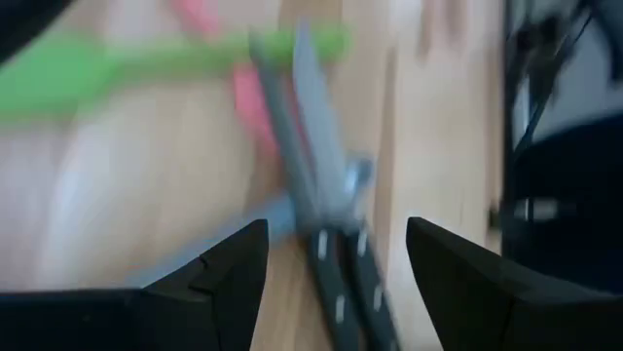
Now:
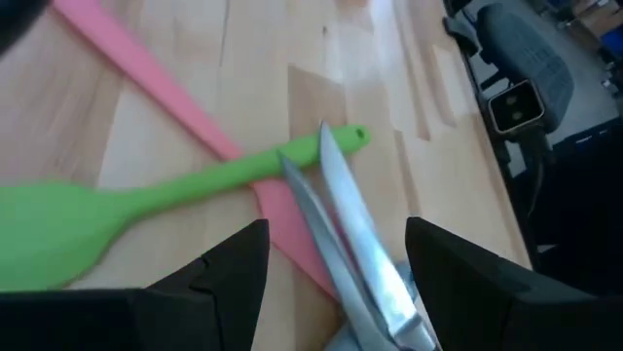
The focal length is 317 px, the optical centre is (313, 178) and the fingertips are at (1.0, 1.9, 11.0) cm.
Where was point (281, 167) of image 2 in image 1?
[258, 55]
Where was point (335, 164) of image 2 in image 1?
[306, 69]
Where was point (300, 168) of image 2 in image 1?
[276, 59]
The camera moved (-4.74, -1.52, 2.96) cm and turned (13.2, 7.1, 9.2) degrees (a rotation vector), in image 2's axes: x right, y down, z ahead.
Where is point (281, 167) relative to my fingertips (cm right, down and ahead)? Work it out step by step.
Same point in image 1: (258, 55)
Lens distortion: small
Corrected for the turn = (258, 55) rotated by (-13.2, -7.1, -9.2) degrees = (208, 144)
Shift in x = 208 - 281 = -73 px
Pixels from centre = 208 - 313 = -105 px
Depth = (focal length * move right - pixels from centre * move ahead) / shift = (317 * (-4.74) - (-105) * 2.96) / (-73) = (-1502.58 - (-310.8)) / (-73) = -1191.78 / (-73) = 16.3 cm
Right of the camera = (x - centre x) * depth / focal length = (281 - 313) * 16.3 / 317 = -1.6 cm
Down from the camera = (y - centre y) * depth / focal length = (167 - 178) * 16.3 / 317 = -0.6 cm
From the fingertips = (right, down, depth) - fingertips = (-1.6, -0.6, 16.3) - (1.0, 1.9, 11.0) = (-2.6, -2.5, 5.3) cm
Between the fingers? no
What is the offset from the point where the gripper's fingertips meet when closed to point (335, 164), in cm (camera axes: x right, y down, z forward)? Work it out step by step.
Same point in image 1: (306, 69)
Lens distortion: small
Corrected for the turn = (306, 69) rotated by (-13.2, -7.1, -9.2) degrees = (257, 150)
Shift in x = 257 - 335 = -78 px
Pixels from centre = 257 - 313 = -56 px
Depth = (focal length * move right - pixels from centre * move ahead) / shift = (317 * (-4.74) - (-56) * 2.96) / (-78) = (-1502.58 - (-165.76)) / (-78) = -1336.82 / (-78) = 17.1 cm
Right of the camera = (x - centre x) * depth / focal length = (335 - 313) * 17.1 / 317 = 1.2 cm
Down from the camera = (y - centre y) * depth / focal length = (164 - 178) * 17.1 / 317 = -0.8 cm
From the fingertips = (right, down, depth) - fingertips = (1.2, -0.8, 17.1) - (1.0, 1.9, 11.0) = (0.2, -2.7, 6.1) cm
Between the fingers? no
